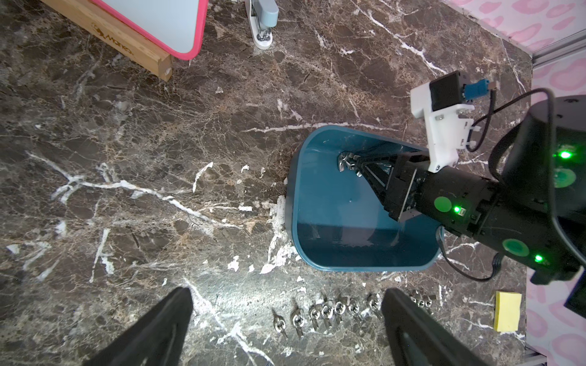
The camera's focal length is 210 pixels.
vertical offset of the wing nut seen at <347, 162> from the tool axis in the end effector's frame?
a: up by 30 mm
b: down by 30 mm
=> b
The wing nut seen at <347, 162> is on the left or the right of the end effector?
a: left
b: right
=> b
